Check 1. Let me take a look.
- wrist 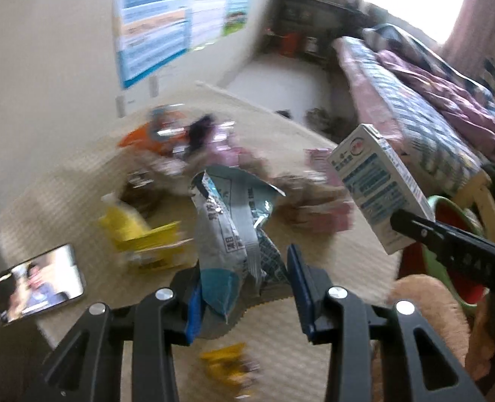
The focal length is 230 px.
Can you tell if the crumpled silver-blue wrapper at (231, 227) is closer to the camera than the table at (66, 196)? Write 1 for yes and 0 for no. 1
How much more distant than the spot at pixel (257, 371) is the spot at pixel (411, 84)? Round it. Approximately 63 cm.
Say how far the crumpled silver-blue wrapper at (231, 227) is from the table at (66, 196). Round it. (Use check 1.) Approximately 31 cm.
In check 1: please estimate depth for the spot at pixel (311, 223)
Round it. Approximately 28 cm.
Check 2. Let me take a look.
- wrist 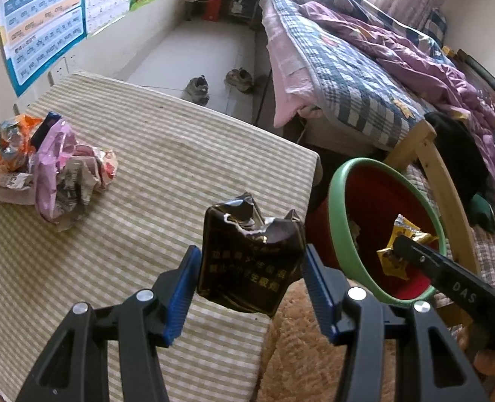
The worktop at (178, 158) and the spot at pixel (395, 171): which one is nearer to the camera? The worktop at (178, 158).
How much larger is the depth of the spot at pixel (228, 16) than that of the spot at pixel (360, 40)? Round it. Approximately 101 cm.
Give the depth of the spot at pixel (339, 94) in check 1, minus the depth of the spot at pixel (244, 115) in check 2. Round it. 40 cm.
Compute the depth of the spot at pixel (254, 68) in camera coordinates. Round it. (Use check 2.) Approximately 131 cm.
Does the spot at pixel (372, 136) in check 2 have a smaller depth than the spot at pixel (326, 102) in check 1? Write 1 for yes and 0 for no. 1
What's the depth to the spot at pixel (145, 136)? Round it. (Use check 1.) Approximately 30 cm.
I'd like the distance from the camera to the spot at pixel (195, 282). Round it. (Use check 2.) Approximately 10 cm.
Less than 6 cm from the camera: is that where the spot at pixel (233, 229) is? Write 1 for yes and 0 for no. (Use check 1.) 0
